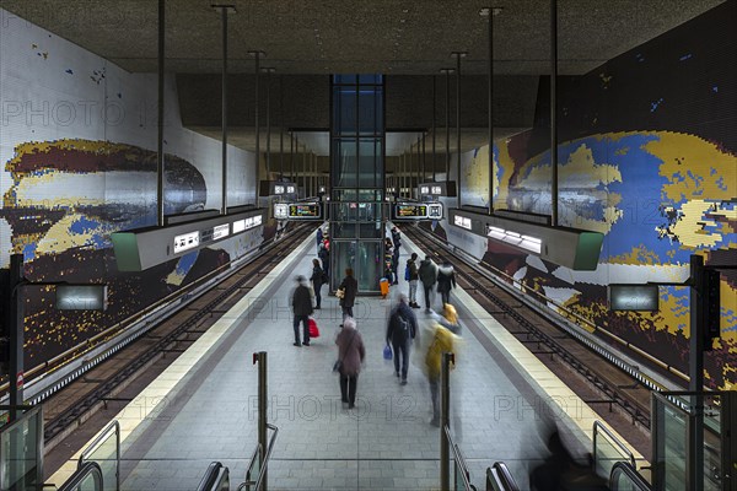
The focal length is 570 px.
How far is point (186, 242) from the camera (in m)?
5.066
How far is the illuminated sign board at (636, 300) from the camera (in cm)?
442.6
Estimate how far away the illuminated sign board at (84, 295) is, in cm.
427.7
